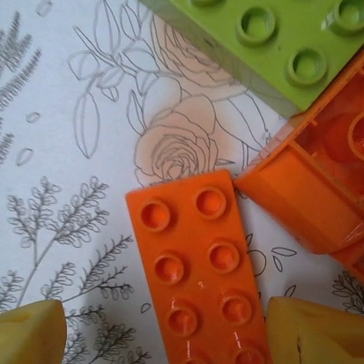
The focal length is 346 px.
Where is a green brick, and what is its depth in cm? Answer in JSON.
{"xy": [264, 25], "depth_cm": 8.5}
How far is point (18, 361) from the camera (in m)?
0.067
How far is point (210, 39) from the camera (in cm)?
9.1
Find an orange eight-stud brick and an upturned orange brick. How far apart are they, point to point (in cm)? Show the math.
Orange eight-stud brick: at (198, 277), depth ≈ 10.2 cm
Upturned orange brick: at (357, 180), depth ≈ 8.6 cm
Gap across the image ≈ 4.8 cm
Depth gap = 10.2 − 8.6 = 1.6 cm
Total distance = √(gap across the image² + depth gap²) = √(4.8² + 1.6²) = 5.1 cm
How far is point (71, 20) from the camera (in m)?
0.108
